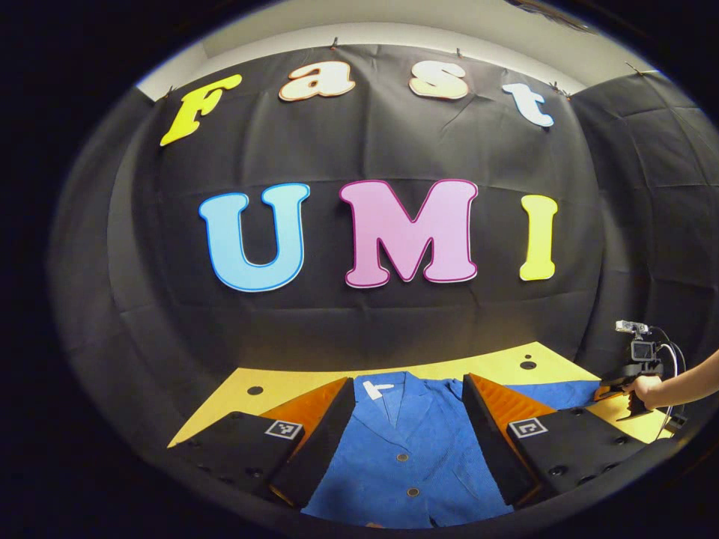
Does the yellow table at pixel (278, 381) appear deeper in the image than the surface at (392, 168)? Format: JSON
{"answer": true}
